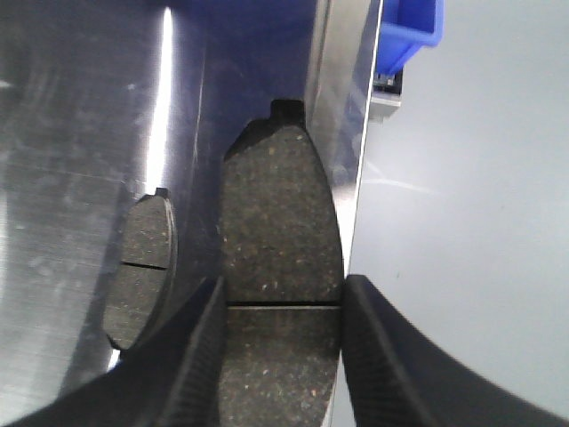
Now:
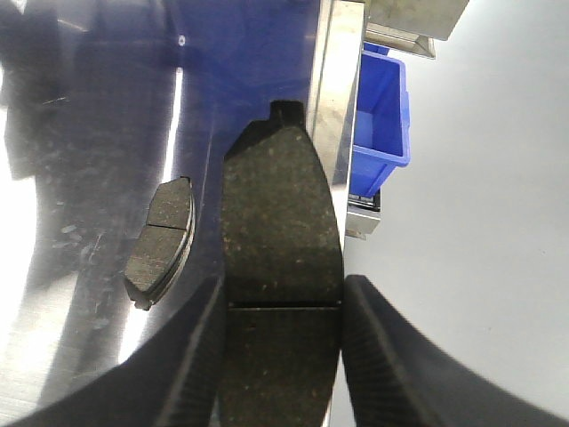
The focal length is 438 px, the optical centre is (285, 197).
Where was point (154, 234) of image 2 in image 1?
[130, 276]
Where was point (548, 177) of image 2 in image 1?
out of view
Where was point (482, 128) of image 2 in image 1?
out of view
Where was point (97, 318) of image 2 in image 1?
[81, 370]
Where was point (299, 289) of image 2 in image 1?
moved
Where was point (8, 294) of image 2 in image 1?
out of view
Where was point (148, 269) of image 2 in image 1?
[127, 322]
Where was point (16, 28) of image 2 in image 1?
out of view
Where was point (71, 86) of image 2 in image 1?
[10, 47]
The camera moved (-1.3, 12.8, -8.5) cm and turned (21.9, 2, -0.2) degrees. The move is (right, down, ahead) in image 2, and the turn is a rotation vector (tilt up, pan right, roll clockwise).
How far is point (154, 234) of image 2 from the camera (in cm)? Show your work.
Match in image 1: (130, 276)
Lens distortion: small
Without the rotation = (130, 276) rotated by (-21.9, -2, 0.2) degrees = (85, 474)
Disparity in y = 474 - 234 = 240 px
Pixels from centre = 474 - 197 = 277 px
Depth = (focal length * move down - pixels from centre * move ahead) / disparity = (438 * 12.8 - 277 * (-8.5)) / 240 = (5606.4 - (-2354.5)) / 240 = 7960.9 / 240 = 33.2 cm
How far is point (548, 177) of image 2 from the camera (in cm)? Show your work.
Match in image 1: out of view, so can't triangulate
Depth by eye ≈ 161.4 cm
